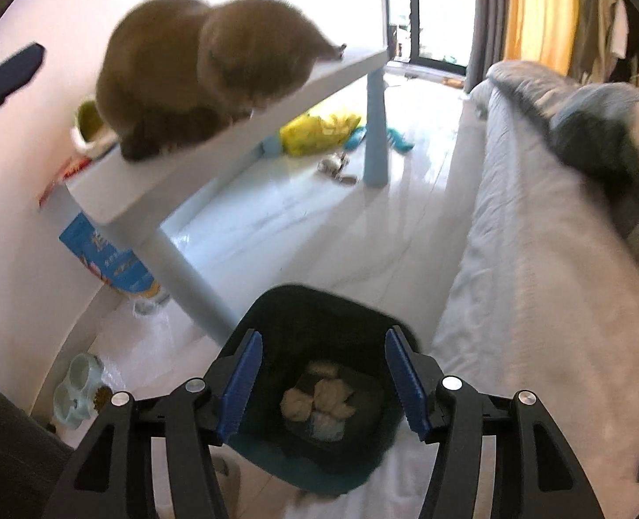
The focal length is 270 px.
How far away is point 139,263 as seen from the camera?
579 mm

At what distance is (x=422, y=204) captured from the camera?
0.794 meters

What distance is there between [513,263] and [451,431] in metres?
0.191

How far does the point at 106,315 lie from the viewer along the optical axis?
2.213ft

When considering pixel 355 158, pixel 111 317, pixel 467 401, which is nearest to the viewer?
pixel 467 401

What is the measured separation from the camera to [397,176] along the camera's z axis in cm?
88.8

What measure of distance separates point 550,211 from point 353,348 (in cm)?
37.0

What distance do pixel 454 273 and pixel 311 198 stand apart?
1.635ft

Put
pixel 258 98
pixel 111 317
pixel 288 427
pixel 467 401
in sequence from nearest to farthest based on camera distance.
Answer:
1. pixel 467 401
2. pixel 258 98
3. pixel 288 427
4. pixel 111 317

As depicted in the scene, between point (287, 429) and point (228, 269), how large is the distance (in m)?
0.455

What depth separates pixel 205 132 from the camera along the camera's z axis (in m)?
0.261

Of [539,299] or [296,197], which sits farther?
[296,197]

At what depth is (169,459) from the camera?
0.043 m

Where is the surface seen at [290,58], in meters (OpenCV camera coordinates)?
(-0.023, -0.158, 0.169)

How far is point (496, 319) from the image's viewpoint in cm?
17.5

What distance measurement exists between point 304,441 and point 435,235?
0.621 meters

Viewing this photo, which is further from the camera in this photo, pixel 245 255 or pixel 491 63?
pixel 491 63

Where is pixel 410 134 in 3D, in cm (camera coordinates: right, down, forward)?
(40.4, -56.0, 106.3)

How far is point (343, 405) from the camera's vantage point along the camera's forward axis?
1.504 ft

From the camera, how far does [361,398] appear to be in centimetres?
47.5

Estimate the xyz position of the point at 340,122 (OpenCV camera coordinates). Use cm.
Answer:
(8.5, -55.7, 99.3)

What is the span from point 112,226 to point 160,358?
20.27 inches
